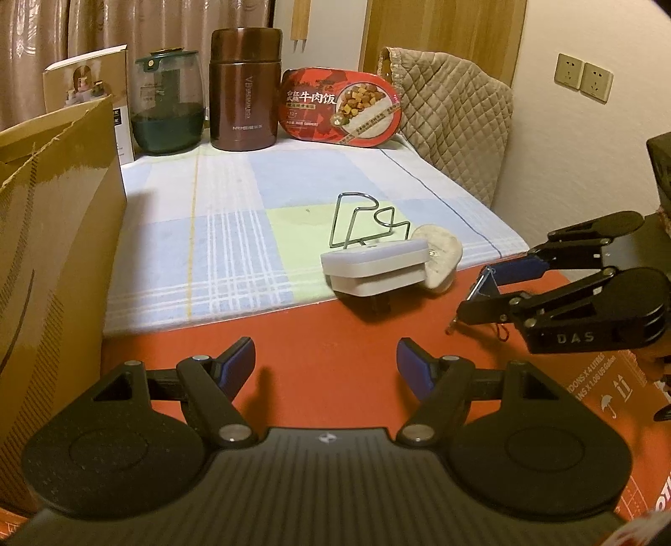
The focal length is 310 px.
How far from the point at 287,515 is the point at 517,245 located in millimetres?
374

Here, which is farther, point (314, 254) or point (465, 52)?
point (465, 52)

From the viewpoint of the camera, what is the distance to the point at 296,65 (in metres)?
0.85

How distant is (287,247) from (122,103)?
34.5cm

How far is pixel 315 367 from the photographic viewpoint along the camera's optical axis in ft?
0.61

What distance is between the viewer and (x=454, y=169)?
0.70 meters

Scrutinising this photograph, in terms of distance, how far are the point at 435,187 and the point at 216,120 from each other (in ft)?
1.12

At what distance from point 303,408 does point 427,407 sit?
111mm

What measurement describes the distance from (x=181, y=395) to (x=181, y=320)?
122mm

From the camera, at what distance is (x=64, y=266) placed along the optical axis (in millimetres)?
128

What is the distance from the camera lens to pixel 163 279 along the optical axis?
226mm

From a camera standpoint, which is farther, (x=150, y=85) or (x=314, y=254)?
(x=150, y=85)

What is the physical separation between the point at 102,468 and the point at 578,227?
11.32 inches

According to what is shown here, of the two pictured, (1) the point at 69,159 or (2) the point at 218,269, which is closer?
(1) the point at 69,159

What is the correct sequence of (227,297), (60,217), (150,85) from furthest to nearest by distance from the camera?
(150,85) → (227,297) → (60,217)

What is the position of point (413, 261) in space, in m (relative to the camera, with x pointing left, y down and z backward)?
(-0.056, -0.003, -0.200)

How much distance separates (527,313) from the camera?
0.491ft

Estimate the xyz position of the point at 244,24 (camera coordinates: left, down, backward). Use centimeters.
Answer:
(35.9, -104.0, -101.6)

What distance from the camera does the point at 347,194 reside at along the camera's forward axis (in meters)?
0.36

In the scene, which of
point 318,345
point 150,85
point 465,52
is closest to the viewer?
point 318,345

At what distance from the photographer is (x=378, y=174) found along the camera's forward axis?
42.1 centimetres

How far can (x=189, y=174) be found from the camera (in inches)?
14.67

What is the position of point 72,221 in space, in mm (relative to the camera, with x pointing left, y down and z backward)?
(158, -28, -145)
